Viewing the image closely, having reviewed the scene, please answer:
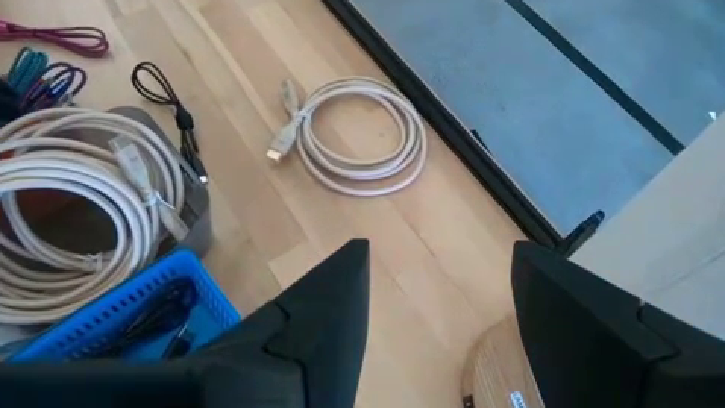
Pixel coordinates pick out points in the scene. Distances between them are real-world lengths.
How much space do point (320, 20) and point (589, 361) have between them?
0.626m

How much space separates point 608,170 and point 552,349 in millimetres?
1736

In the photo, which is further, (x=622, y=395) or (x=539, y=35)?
(x=539, y=35)

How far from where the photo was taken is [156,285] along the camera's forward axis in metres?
0.416

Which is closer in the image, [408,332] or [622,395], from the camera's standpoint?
[622,395]

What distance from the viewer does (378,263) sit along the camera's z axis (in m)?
0.493

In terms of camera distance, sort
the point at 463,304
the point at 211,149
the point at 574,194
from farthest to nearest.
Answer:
the point at 574,194
the point at 211,149
the point at 463,304

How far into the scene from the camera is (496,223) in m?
0.525

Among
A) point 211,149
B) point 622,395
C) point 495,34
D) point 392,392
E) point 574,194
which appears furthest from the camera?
point 495,34

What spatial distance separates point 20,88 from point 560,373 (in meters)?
0.537

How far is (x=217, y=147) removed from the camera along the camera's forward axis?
53.5cm

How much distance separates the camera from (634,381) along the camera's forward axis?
6.1 cm

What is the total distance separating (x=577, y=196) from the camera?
1.552m

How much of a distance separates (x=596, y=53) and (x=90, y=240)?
194.2 centimetres

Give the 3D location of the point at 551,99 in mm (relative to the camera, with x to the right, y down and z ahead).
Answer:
(689, -382, 1732)

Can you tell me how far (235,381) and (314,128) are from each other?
1.733 ft

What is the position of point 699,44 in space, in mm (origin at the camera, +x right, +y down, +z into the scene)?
(1450, -683, 1968)

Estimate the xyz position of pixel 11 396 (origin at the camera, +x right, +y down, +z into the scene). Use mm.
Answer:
(-24, 13, 36)

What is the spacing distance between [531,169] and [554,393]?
1595mm

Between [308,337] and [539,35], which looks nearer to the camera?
[308,337]

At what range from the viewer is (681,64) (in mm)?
1901

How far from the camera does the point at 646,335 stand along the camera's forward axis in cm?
6.4

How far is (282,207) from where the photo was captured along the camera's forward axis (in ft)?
1.675
